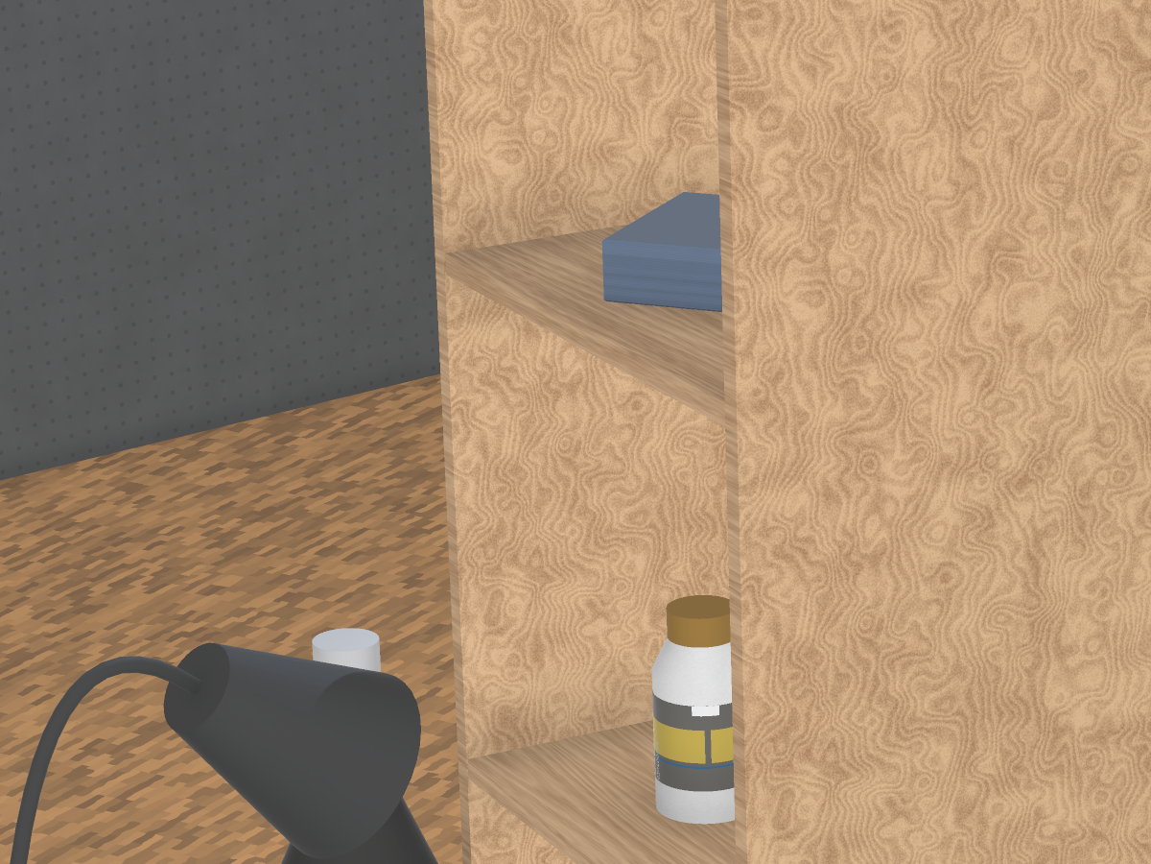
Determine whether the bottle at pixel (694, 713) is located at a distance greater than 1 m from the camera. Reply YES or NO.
YES
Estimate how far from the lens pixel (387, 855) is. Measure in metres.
1.88 m
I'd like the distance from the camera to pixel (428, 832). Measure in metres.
4.05 m
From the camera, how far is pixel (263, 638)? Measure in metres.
4.58 m
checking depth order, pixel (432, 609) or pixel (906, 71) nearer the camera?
pixel (906, 71)
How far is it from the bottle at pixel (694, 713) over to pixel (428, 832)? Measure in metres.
2.28 m
